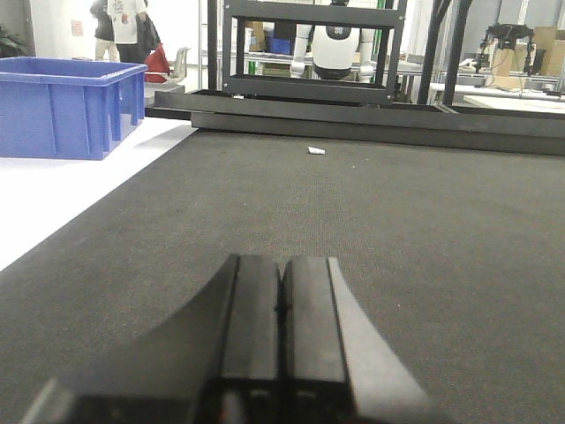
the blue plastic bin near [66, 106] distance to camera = 81 centimeters
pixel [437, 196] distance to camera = 67 centimeters
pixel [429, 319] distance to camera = 37 centimeters
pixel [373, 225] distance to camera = 55 centimeters
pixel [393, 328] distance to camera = 35 centimeters
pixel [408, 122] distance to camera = 98 centimeters
